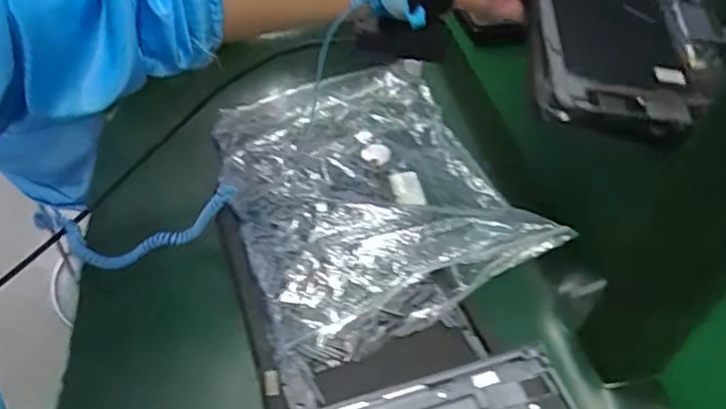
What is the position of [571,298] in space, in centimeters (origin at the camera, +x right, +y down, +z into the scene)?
(15.5, 7.0, 44.2)

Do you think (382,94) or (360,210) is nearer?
(360,210)

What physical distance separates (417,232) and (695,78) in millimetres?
217

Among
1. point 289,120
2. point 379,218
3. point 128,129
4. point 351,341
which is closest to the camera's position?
point 351,341

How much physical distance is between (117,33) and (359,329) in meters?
0.23

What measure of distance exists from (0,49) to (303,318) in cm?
23.1

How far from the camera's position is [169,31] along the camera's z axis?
34.9 cm

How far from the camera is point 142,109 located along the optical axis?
624 mm

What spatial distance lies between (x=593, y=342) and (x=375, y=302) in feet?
0.49

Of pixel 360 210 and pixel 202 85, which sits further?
pixel 202 85

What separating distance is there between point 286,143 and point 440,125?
144 millimetres

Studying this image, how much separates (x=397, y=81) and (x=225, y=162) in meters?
0.18

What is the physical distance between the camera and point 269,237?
1.457 ft

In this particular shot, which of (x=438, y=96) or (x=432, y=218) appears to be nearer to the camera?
(x=432, y=218)

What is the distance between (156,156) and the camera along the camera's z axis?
62.7 centimetres

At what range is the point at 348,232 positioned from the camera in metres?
0.43

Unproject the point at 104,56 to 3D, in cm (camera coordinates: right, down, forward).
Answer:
(-14.3, -8.2, 32.8)

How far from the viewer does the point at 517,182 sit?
1.787 ft

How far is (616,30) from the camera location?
1.826 ft

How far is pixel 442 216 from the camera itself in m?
0.45

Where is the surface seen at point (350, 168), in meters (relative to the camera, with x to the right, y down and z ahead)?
(-0.010, -0.030, 0.496)

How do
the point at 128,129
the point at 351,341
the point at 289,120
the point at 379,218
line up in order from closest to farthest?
the point at 351,341 → the point at 379,218 → the point at 289,120 → the point at 128,129
